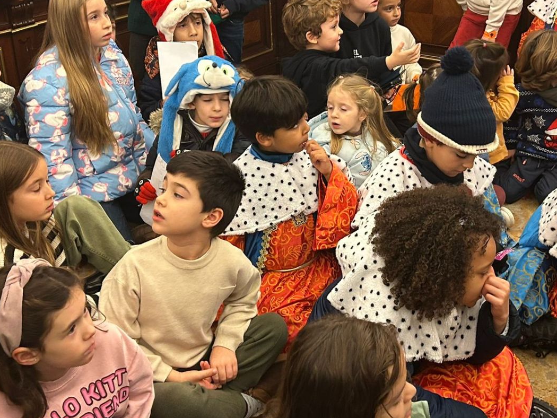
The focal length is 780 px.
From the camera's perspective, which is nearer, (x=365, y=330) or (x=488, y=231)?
(x=365, y=330)

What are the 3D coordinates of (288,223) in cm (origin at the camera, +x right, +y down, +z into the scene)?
(3, 4, 223)

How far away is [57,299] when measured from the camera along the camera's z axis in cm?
145

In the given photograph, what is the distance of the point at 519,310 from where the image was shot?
7.37ft

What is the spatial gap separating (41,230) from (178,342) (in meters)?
0.48

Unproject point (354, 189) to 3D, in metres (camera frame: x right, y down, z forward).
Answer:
(0.23, -0.06, 2.32)

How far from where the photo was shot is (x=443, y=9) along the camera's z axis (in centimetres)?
400

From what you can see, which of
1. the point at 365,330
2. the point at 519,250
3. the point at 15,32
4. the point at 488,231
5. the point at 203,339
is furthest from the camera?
the point at 15,32

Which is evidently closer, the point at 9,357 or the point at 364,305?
the point at 9,357

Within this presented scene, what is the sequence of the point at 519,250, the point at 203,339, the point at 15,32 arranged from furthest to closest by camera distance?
the point at 15,32
the point at 519,250
the point at 203,339

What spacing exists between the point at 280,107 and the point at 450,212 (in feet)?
2.21

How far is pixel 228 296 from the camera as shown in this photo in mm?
1937

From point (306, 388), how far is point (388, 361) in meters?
0.13

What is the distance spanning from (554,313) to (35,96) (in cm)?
177

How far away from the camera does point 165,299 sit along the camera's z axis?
1850 mm

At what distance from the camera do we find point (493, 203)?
2342mm

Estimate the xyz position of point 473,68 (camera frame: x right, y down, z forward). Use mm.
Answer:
(618, -444, 2425)

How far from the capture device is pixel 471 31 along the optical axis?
3.69 m

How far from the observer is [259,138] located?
2196 millimetres

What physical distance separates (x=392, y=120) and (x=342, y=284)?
1627 mm

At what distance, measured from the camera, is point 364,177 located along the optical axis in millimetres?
2587

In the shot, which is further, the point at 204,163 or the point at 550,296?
the point at 550,296

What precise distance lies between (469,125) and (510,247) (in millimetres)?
522
